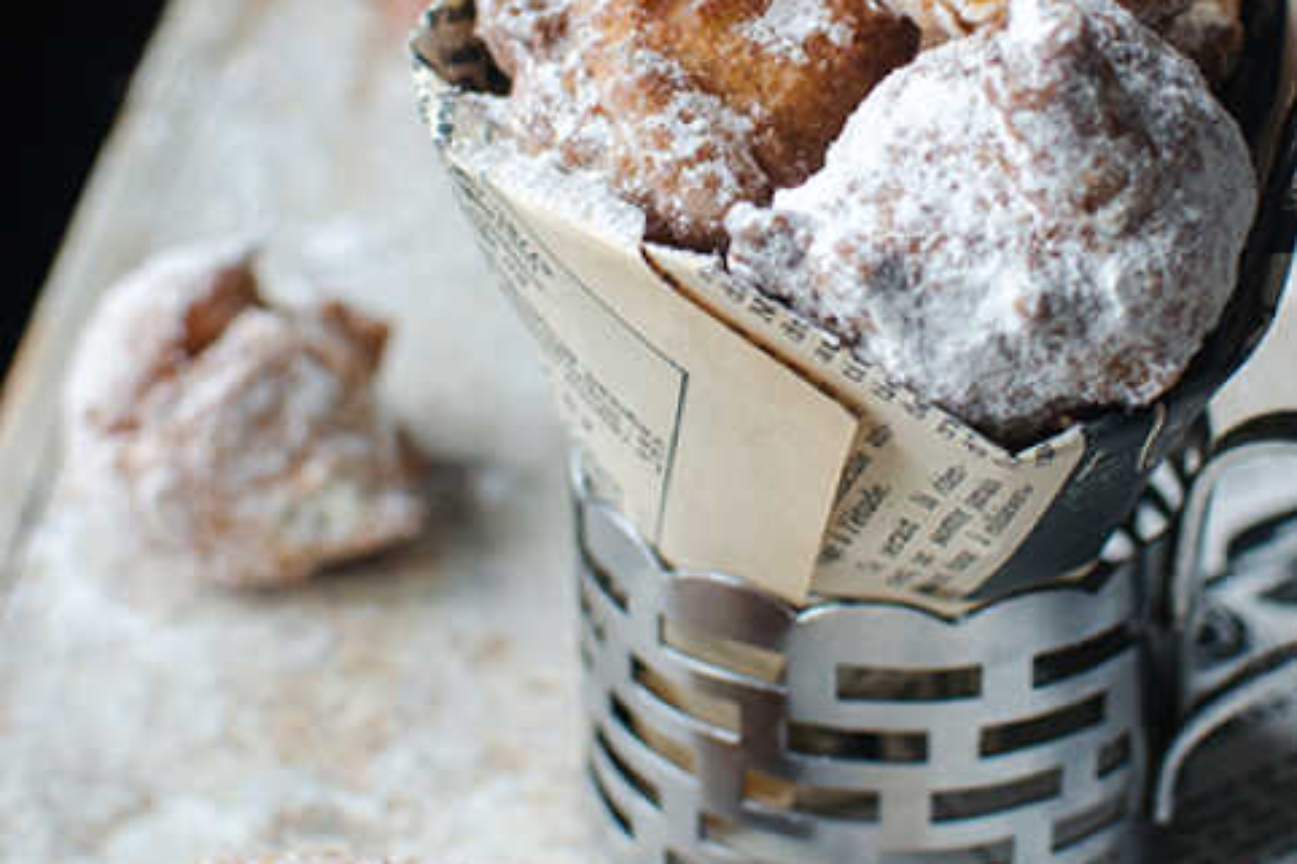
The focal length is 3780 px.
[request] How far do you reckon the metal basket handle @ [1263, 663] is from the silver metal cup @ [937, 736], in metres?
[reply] Roughly 0.049m.
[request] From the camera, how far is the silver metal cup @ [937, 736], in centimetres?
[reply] Roughly 45.6cm.
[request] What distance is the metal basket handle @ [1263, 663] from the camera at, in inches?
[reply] Roughly 18.9in.
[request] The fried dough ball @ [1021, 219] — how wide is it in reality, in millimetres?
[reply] Roughly 54mm.
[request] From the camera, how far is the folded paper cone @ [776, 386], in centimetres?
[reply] Roughly 41.6cm.
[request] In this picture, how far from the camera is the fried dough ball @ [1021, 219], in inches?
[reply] Roughly 16.3in.
